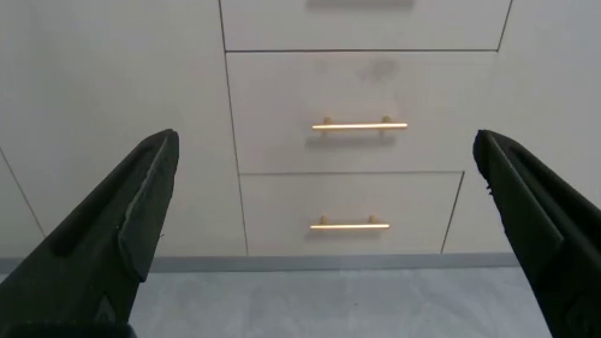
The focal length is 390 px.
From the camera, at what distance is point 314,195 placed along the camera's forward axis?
0.713 m

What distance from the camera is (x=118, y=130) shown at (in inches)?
24.91

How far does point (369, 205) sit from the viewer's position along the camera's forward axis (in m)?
0.727

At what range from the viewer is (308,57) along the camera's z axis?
0.560m

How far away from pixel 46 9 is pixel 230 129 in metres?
0.300

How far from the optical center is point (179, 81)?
58.1cm

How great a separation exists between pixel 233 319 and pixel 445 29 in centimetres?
66.4

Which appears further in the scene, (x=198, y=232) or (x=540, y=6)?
(x=198, y=232)

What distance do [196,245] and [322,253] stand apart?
0.830 feet

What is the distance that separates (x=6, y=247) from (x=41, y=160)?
26.3 centimetres

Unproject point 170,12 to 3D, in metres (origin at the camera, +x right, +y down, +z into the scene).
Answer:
(-0.177, -0.212, 0.522)

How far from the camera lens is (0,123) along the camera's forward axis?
62.5cm

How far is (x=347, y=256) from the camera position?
2.842 feet

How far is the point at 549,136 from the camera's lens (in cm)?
65.2

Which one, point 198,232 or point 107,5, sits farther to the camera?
point 198,232

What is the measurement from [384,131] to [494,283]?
1.561ft

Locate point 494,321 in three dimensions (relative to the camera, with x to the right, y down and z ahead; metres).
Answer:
(0.391, 0.307, 0.802)

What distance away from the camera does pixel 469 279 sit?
0.868 m

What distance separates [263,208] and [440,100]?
0.360 meters

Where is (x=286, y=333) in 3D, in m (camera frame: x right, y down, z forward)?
(-0.027, 0.325, 0.790)
